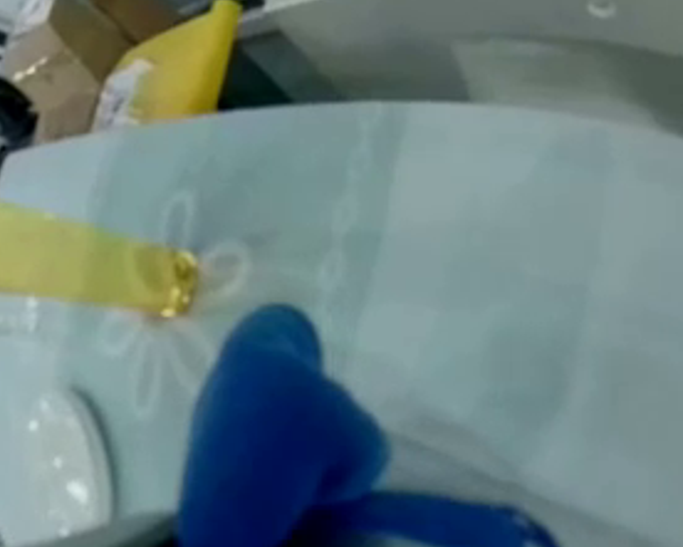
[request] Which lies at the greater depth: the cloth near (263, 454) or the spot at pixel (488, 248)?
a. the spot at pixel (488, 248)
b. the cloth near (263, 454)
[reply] a. the spot at pixel (488, 248)
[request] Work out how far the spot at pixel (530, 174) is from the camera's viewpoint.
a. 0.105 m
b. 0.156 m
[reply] b. 0.156 m
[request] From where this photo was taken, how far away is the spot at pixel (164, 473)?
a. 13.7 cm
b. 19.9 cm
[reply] b. 19.9 cm
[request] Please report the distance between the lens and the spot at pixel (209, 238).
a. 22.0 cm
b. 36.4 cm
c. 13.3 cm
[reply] a. 22.0 cm
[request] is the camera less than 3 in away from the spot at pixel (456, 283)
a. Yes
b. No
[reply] b. No
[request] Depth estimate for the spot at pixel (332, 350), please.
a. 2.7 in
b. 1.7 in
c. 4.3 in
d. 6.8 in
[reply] d. 6.8 in
